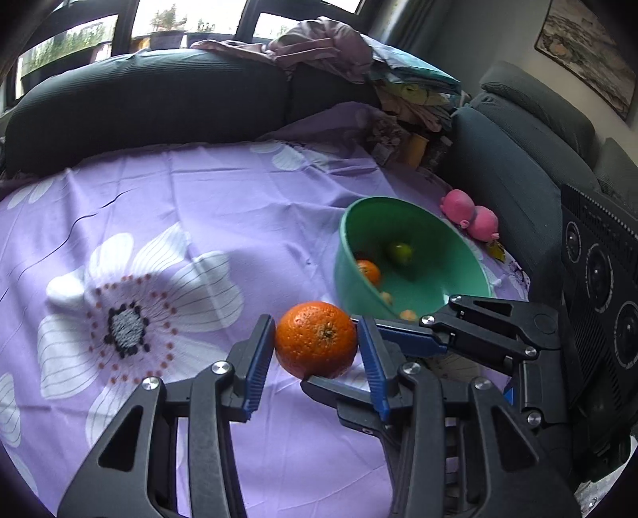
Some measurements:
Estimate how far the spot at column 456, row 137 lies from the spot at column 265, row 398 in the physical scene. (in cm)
approx 88.3 centimeters
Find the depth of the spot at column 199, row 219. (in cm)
28.1 centimeters.
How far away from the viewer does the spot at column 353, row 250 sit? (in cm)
I'd say 31.2 centimeters.
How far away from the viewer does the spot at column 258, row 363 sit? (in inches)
Its depth is about 3.3 inches.
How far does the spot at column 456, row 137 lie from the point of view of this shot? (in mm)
Roughly 662 millimeters.
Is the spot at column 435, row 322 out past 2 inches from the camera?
Yes
